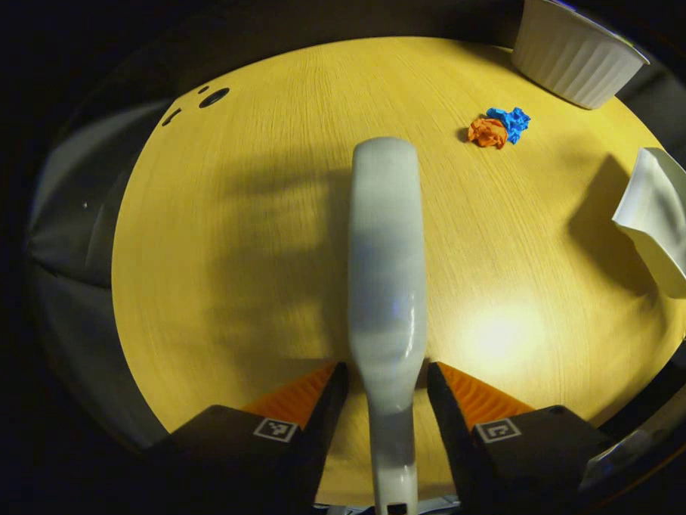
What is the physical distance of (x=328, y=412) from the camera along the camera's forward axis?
0.097m

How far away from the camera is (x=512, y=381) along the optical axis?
5.54 inches

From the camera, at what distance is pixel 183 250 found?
217mm

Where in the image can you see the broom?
(387, 270)

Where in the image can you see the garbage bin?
(573, 54)

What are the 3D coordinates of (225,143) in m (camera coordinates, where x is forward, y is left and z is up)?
(0.229, 0.143, 0.147)

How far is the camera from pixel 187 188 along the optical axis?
23.0 cm

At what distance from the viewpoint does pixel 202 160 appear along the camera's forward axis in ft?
0.764

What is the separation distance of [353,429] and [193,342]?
0.578ft

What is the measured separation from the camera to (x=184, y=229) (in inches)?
8.70

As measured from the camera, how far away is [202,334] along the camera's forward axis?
195 millimetres

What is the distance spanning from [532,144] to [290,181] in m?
0.252

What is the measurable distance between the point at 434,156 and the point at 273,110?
193 millimetres

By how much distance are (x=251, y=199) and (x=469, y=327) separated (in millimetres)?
222

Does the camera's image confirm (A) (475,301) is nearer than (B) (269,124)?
Yes

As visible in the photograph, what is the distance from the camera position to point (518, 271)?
0.158 metres

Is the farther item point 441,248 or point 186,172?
point 186,172

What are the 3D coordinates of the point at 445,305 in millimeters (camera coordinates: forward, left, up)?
(163, -74, -41)

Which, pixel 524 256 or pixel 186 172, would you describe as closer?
pixel 524 256

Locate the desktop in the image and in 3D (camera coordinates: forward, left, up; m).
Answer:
(240, 246), at (0.199, 0.091, 0.010)
